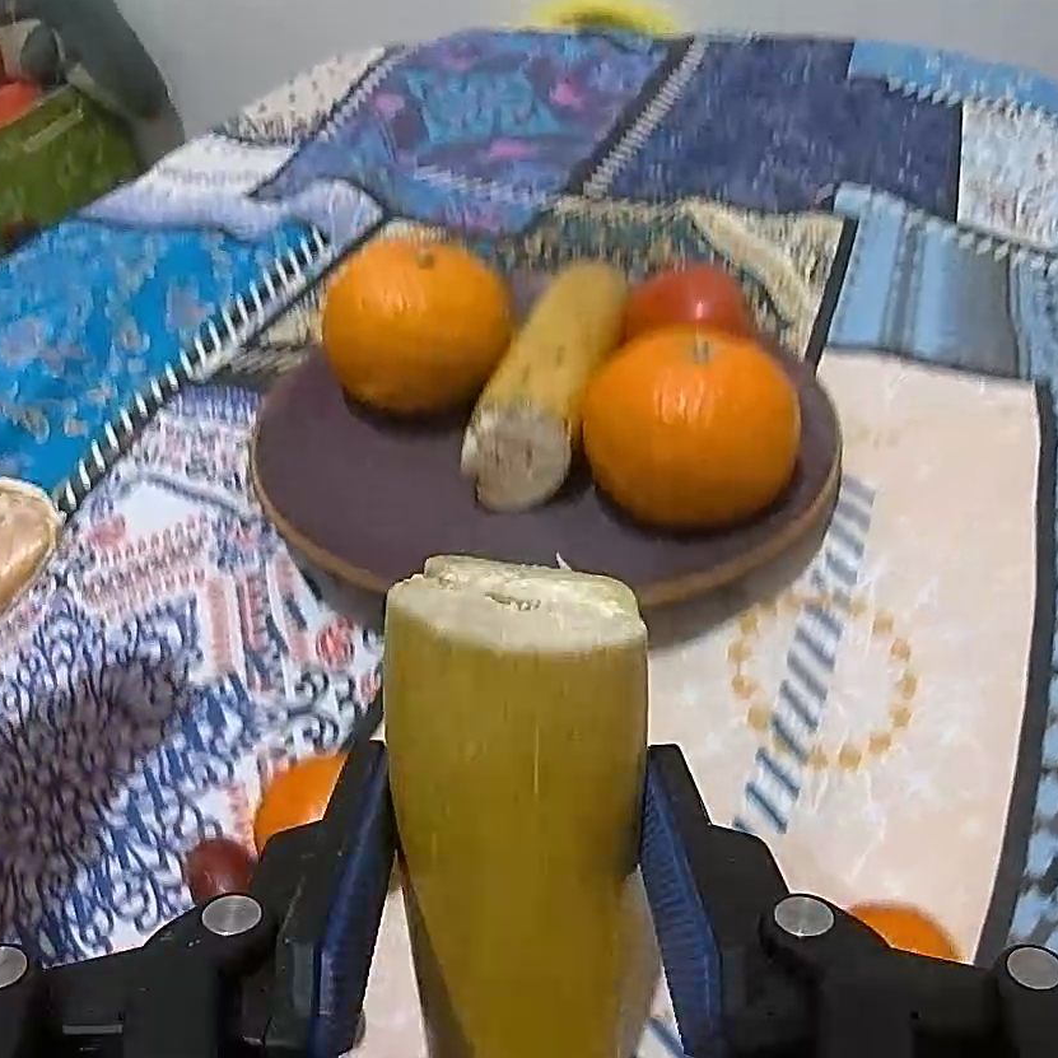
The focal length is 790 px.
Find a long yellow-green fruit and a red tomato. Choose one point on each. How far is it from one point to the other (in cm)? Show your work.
Long yellow-green fruit: pixel (513, 674), depth ≈ 9.5 cm
Red tomato: pixel (697, 294), depth ≈ 24.7 cm
Gap across the image ≈ 12.3 cm
Depth gap = 24.7 - 9.5 = 15.2 cm
Straight-line distance = √(gap across the image² + depth gap²) = √(12.3² + 15.2²) = 19.6 cm
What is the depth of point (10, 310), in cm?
35.8
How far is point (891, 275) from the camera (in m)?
0.319
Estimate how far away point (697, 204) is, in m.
0.369
